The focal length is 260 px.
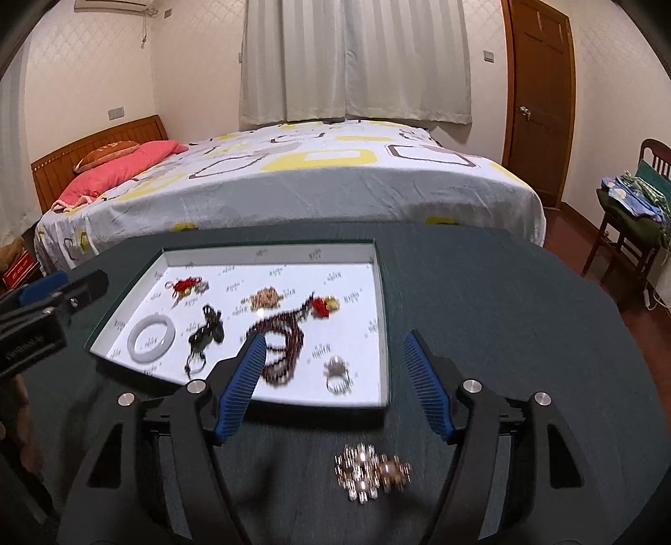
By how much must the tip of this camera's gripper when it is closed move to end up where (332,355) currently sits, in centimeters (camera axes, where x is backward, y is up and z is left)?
(-9.2, -3.9, 0.4)

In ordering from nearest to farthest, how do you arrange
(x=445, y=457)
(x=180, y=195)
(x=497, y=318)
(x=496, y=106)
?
(x=445, y=457), (x=497, y=318), (x=180, y=195), (x=496, y=106)

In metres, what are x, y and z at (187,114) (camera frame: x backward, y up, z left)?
(-1.593, 1.295, 1.230)

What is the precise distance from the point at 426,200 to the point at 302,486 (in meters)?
0.481

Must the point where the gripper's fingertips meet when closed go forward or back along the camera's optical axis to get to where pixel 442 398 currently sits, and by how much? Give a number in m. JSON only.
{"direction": "back", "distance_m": 0.059}

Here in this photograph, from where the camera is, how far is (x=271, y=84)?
1432 mm

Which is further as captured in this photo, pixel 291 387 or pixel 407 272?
pixel 407 272

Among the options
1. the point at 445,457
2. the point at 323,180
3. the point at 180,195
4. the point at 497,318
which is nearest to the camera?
the point at 445,457

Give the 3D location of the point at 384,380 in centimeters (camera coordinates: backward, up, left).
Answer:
(-17.9, -8.3, -3.7)

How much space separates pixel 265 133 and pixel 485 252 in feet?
4.644

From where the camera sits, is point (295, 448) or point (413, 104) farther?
point (413, 104)

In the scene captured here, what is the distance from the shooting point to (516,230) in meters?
0.470

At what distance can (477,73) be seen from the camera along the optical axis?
1.243m

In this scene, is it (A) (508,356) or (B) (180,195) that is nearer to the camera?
(A) (508,356)

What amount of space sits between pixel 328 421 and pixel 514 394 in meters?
0.162

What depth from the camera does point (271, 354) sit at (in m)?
0.224

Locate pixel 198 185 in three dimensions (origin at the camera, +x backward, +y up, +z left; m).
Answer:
(-0.514, 0.196, 0.314)

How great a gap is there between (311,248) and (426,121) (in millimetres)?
1724

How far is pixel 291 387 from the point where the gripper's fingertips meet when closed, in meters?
0.097

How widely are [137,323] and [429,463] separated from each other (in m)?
0.334

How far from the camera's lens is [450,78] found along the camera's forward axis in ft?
4.192

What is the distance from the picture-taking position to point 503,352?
20.6cm

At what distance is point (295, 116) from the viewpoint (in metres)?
1.547

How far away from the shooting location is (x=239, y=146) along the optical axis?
0.959 metres

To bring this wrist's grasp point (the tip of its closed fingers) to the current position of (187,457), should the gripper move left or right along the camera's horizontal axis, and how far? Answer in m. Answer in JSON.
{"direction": "left", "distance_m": 0.037}

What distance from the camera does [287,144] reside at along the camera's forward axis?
82.5 cm

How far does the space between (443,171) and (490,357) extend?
0.367 metres
